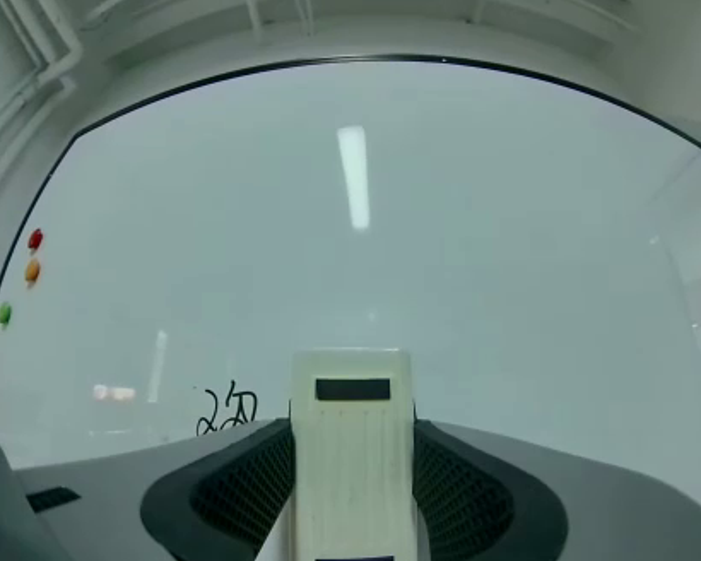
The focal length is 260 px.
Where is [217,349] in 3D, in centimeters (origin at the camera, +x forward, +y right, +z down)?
(14.2, -7.9, 4.1)

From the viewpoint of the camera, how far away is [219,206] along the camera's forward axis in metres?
0.186

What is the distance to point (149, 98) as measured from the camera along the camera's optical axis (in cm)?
29.9

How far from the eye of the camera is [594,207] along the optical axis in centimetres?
16.1

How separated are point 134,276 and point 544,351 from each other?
289mm

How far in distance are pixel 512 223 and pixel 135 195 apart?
32.8 centimetres

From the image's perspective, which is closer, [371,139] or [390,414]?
[390,414]

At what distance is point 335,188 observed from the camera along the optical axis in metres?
0.181

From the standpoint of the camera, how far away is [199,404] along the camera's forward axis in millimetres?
130

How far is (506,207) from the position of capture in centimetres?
16.5

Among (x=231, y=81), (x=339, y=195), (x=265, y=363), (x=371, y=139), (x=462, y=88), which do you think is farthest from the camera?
(x=231, y=81)

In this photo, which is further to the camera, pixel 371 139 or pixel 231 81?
pixel 231 81

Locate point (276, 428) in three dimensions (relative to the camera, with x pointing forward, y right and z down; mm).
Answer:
(96, -31, 61)

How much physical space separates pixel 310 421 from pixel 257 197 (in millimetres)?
158

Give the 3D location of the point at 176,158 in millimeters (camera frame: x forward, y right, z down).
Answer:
(221, -174, -124)

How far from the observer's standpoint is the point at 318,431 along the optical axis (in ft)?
0.330

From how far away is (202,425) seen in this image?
12.5cm

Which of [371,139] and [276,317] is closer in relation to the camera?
[276,317]

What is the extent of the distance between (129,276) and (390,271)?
0.657 ft

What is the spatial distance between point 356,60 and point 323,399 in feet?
1.184

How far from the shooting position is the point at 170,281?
16.4cm

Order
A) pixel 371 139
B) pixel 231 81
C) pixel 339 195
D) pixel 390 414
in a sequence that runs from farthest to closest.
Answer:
pixel 231 81
pixel 371 139
pixel 339 195
pixel 390 414

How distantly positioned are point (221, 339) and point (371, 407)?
98 mm
